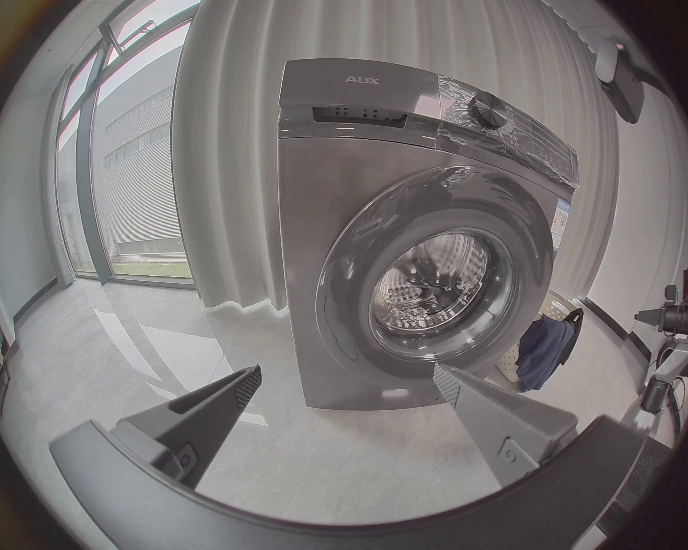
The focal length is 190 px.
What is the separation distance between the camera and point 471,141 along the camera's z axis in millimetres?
198

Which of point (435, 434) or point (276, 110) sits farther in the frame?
point (276, 110)

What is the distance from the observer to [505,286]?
1.046 ft

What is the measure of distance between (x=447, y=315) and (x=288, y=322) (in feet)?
2.47

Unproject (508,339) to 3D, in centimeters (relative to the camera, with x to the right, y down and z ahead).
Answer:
(39.0, 15.5, 33.8)

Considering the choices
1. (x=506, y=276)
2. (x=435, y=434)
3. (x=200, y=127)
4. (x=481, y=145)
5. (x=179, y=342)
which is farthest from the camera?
(x=179, y=342)

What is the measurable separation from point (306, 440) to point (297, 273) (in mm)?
532

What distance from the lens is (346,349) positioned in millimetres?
344

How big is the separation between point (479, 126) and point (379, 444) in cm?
78.6

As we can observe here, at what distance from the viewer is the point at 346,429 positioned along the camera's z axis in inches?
19.29

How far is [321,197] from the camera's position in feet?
0.82

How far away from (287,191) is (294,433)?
2.165 feet

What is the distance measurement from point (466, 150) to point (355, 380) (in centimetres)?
53.5

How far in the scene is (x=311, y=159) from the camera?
22.5cm

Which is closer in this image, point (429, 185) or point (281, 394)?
point (429, 185)

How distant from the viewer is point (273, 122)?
588mm

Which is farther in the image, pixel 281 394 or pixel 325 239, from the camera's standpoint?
pixel 281 394

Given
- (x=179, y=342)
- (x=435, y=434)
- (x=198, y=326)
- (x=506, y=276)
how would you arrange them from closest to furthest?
(x=506, y=276) → (x=435, y=434) → (x=179, y=342) → (x=198, y=326)

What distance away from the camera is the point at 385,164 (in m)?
0.23

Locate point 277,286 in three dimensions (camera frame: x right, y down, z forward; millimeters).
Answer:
(-336, 61, 913)

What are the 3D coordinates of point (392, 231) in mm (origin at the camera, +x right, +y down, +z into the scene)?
(69, -62, 261)

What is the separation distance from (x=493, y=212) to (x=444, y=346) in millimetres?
317

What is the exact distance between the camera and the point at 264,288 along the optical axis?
3.256 feet
